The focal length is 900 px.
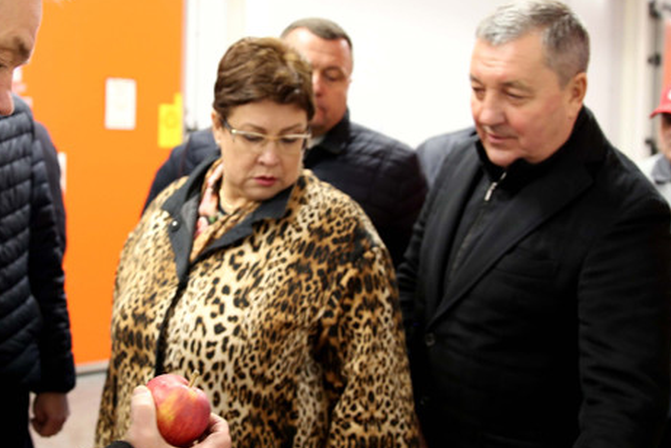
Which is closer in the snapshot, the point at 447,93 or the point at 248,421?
the point at 248,421

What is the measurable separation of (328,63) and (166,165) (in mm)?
624

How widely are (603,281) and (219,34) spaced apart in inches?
160

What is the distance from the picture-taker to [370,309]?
67.1 inches

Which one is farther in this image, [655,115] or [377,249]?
[655,115]

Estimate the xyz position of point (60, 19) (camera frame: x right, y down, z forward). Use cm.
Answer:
(-141, -105, 449)

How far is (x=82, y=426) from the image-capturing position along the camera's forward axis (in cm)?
427

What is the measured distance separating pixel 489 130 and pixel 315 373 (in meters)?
0.57

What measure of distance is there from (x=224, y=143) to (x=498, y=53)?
556mm

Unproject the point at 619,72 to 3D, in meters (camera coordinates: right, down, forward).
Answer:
(2.77, -1.50, 9.11)

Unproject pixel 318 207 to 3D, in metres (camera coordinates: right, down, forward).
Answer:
(-0.04, -0.03, 1.76)

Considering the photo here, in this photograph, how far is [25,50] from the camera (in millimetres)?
980

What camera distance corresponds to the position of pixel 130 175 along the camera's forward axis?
4.91 metres

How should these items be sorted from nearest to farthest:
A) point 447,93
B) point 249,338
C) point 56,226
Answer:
point 249,338 < point 56,226 < point 447,93

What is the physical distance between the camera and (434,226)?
1.95 m

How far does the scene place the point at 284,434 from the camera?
1698 mm

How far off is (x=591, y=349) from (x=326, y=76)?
4.99ft

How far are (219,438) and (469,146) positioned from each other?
1.11 meters

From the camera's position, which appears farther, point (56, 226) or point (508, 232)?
point (56, 226)

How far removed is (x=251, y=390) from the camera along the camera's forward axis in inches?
64.3

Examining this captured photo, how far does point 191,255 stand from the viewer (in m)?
1.74

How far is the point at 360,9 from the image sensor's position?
6302 mm

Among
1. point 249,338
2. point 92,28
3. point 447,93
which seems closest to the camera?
point 249,338
